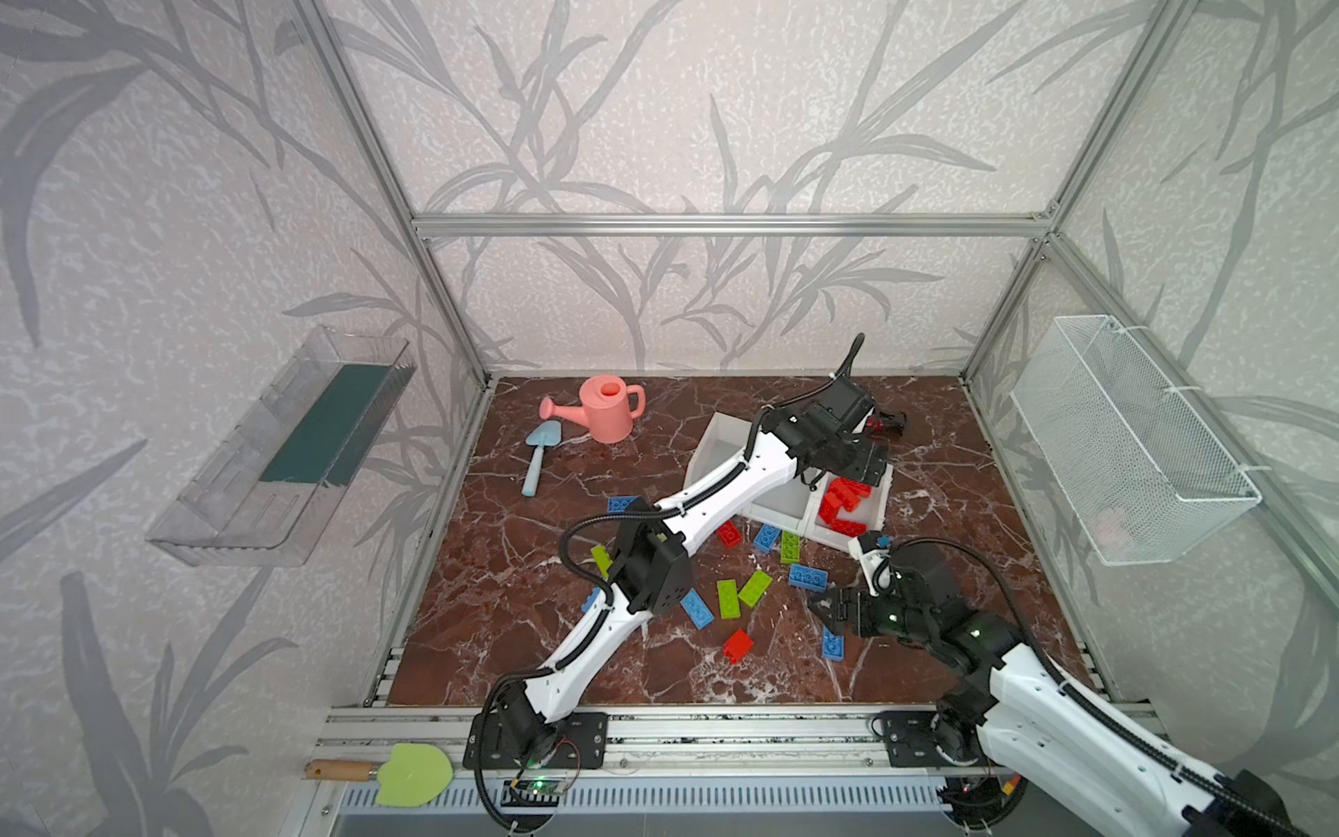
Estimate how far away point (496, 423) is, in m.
1.145
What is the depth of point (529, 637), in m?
0.849
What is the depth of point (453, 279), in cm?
106.1
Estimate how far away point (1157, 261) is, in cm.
77.1
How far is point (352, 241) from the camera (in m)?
0.837
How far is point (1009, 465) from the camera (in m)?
1.123
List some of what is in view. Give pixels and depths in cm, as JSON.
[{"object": "red lego", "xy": [739, 643], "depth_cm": 81.7}, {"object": "pink watering can", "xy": [609, 407], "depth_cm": 102.6}, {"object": "white wire basket", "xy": [1152, 478], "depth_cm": 63.0}, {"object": "green lego centre tilted", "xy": [753, 588], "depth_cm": 89.1}, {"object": "blue lego under bins", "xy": [765, 538], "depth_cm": 94.2}, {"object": "green lego under bins", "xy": [790, 540], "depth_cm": 93.9}]
